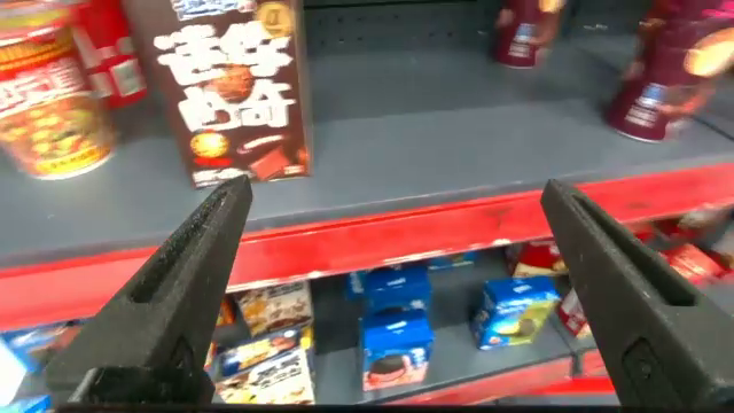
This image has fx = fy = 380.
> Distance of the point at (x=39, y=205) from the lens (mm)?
Maybe 273 millimeters.
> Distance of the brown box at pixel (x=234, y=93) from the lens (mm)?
Maybe 243 millimeters.
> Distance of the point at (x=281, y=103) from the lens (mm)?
Maybe 255 millimeters.
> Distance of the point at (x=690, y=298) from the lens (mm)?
Maybe 79 millimeters.
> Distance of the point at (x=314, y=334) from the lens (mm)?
Maybe 621 millimeters.
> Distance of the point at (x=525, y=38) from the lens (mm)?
Maybe 444 millimeters.
